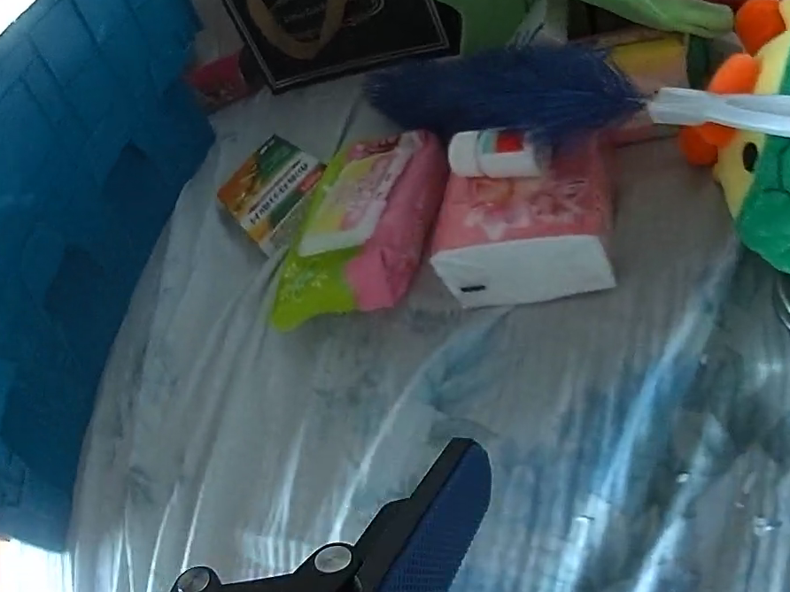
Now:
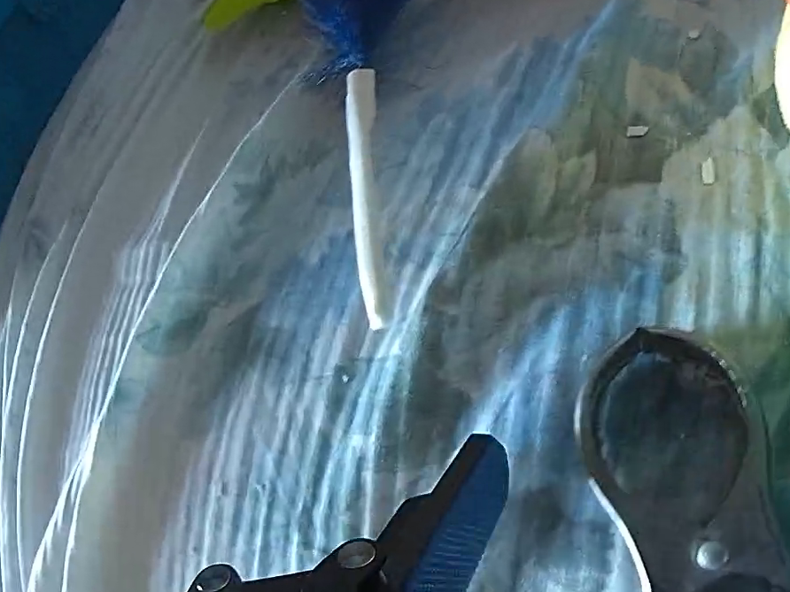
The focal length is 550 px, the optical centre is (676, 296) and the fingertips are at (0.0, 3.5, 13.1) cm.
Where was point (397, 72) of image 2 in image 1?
[471, 413]
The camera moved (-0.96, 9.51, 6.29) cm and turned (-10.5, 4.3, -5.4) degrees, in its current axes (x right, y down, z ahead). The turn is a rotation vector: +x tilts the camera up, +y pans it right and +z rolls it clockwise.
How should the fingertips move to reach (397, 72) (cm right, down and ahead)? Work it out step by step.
Same point in image 1: (471, 413)
Lens distortion: too large to triangulate
Depth by eye ≈ 19.5 cm
Right of the camera ≈ -11.7 cm
Down from the camera ≈ -9.4 cm
From the fingertips = (right, down, depth) - fingertips = (-11.7, -9.4, 19.5) - (0.0, 3.5, 13.1) = (-11.7, -12.9, 6.4) cm
Between the fingers? no
